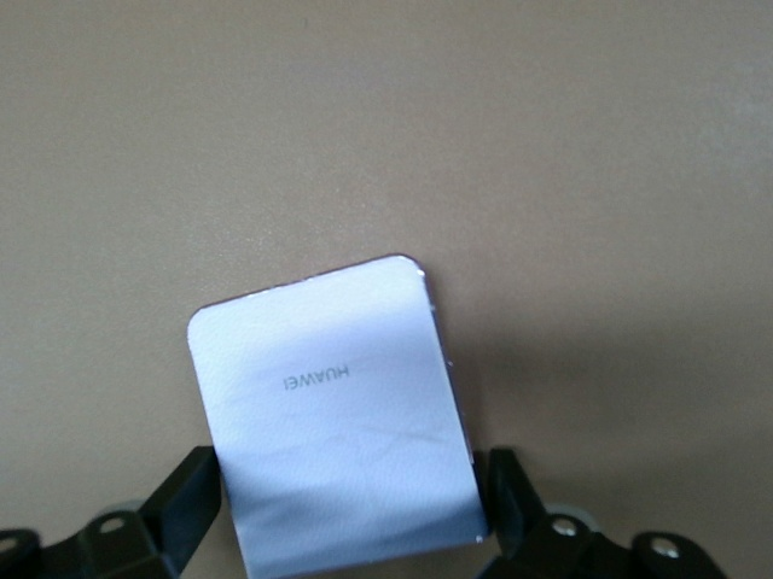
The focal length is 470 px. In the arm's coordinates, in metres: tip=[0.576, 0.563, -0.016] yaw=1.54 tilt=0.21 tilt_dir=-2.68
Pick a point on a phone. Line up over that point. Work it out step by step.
Phone: at (332, 410)
Where the gripper would land: (358, 461)
Error right in the image ≈ -0.003 m
Error up in the image ≈ 0.023 m
Image right, in the arm's axes = (cos(yaw), sin(yaw)) = (cos(1.54), sin(1.54)) = (0.031, 1.000)
Image up, in the arm's axes = (-sin(yaw), cos(yaw)) = (-1.000, 0.031)
Move = error right × image right + error up × image up = -0.003 × (0.031, 1.000) + 0.023 × (-1.000, 0.031) = (-0.023, -0.002) m
New position = tip + move = (0.576, 0.563) + (-0.023, -0.002) = (0.553, 0.561) m
Distance to move = √((-0.023)² + (-0.002)²) = 0.023 m
Already lined up (within 0.02 m)? 0.023 ≥ 0.02, so no
